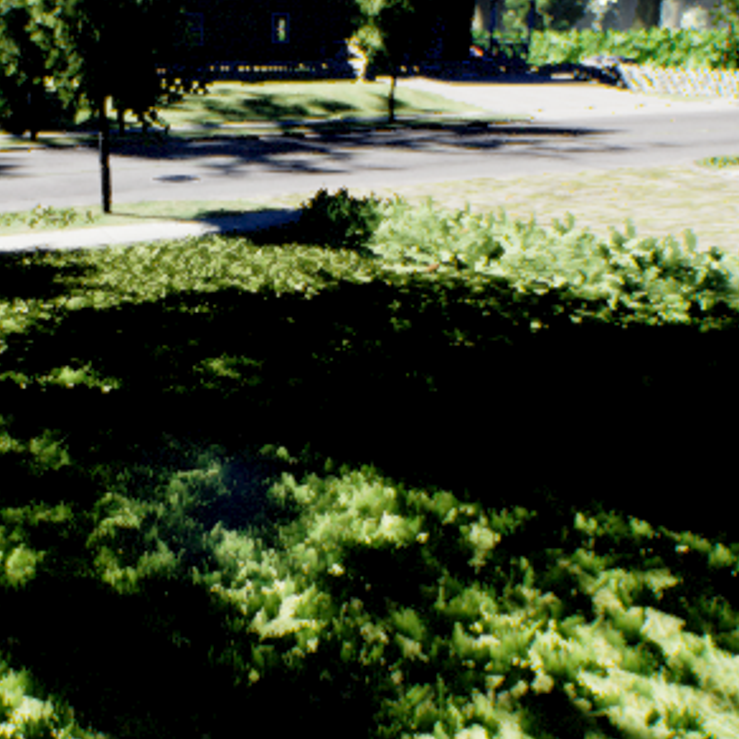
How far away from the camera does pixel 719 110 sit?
116 ft

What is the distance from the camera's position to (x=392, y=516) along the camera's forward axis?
3418 millimetres

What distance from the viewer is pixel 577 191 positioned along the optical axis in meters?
17.3

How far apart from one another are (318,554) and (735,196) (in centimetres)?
1592

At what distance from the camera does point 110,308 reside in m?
7.24

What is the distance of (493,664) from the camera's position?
8.62 feet

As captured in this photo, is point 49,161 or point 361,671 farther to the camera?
point 49,161

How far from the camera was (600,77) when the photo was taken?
1821 inches

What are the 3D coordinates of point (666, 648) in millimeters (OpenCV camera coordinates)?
(890, 865, 2848)

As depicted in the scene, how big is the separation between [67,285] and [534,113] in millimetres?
27970

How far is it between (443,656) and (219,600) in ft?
2.43

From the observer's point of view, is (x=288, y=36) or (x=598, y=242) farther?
(x=288, y=36)

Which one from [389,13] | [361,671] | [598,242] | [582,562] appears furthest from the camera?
[389,13]

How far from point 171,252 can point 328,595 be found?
8793mm

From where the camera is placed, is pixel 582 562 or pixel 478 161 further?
pixel 478 161

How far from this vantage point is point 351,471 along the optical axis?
3.88m

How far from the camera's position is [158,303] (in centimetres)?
735

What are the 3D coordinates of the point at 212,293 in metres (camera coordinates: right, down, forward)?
(-1.55, -0.75, 7.68)

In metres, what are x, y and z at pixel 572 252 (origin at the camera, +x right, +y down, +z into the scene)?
(1.90, -1.18, 8.49)

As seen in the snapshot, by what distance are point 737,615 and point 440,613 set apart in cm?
101

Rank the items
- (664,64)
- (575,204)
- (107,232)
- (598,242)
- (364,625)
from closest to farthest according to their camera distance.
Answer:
(364,625) < (598,242) < (107,232) < (575,204) < (664,64)

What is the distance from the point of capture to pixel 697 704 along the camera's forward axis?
2.62 m

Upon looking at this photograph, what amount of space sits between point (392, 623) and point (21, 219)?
482 inches
